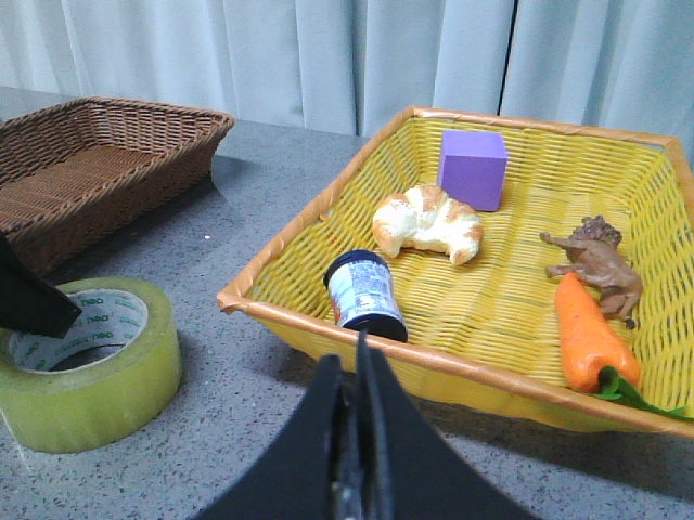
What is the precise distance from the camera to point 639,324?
39.1 cm

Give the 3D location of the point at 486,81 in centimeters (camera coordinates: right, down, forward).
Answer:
(18.2, -21.1, 68.4)

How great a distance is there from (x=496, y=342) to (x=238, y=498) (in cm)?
34.1

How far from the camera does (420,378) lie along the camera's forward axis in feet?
1.01

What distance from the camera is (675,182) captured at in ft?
1.55

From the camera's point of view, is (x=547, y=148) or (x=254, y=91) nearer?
(x=547, y=148)

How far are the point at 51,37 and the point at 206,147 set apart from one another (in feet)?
1.73

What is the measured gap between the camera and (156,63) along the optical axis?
86.4 centimetres

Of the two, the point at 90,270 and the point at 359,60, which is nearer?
the point at 90,270

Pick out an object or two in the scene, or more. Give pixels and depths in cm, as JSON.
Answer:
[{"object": "carrot", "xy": [586, 330], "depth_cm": 33.7}, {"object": "croissant", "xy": [425, 222], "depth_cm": 46.7}, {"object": "purple block", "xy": [474, 169], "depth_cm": 51.4}, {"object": "dark-rimmed container", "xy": [363, 296], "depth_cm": 34.6}]

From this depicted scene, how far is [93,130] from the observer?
697 mm

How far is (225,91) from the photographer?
0.84 meters

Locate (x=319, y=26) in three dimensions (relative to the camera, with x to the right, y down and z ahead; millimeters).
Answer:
(-32, -295, 716)

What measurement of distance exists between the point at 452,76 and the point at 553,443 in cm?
50.8

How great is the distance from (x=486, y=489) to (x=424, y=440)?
13 millimetres

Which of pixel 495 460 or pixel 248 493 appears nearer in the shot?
pixel 248 493

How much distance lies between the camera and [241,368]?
367 millimetres

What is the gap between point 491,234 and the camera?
511 millimetres
